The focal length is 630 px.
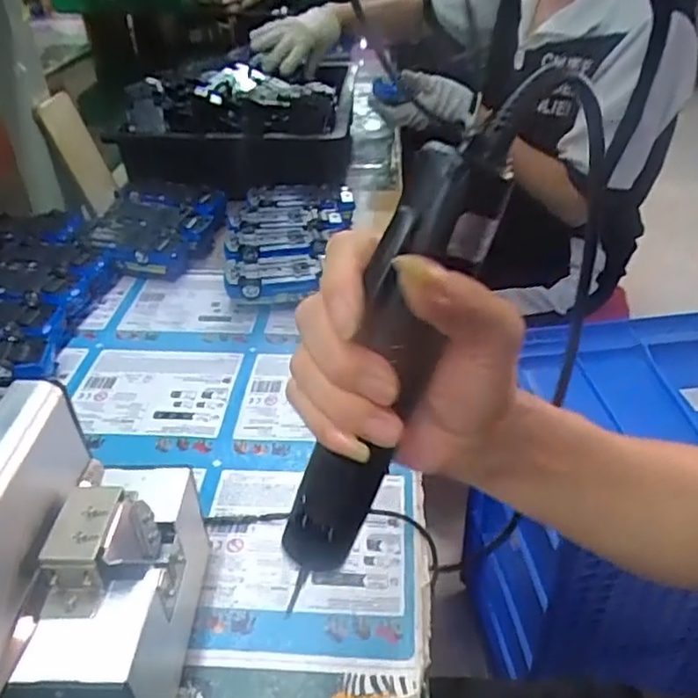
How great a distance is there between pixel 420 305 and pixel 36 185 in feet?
2.297

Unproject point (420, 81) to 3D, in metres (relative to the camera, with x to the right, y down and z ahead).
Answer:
(0.098, -0.366, 0.864)

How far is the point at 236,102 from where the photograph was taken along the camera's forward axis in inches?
35.06

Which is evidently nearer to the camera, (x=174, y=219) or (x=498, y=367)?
(x=498, y=367)

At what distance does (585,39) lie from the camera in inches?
32.79

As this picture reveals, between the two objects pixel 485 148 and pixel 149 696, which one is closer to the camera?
pixel 485 148

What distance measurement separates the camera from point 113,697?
0.265 m

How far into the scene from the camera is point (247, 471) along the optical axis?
46.4 cm

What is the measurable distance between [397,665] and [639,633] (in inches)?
22.77

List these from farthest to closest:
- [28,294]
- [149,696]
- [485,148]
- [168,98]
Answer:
[168,98] > [28,294] > [149,696] > [485,148]

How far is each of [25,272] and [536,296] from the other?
75.5cm

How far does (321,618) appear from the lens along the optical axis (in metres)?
0.371

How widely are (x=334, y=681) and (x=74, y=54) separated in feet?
8.958

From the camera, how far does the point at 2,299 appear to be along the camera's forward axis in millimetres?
600

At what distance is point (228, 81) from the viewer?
917 mm

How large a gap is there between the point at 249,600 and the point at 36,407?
0.561 ft

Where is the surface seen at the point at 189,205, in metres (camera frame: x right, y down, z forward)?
(-0.196, -0.176, 0.775)

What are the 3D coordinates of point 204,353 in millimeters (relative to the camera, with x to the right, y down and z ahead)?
(-134, 4, 586)

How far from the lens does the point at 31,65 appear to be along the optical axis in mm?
691

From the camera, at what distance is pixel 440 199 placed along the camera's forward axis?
0.748 feet

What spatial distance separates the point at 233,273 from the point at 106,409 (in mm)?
179

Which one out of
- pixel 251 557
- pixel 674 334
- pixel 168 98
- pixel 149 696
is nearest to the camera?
pixel 149 696

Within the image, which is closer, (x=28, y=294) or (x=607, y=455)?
(x=607, y=455)
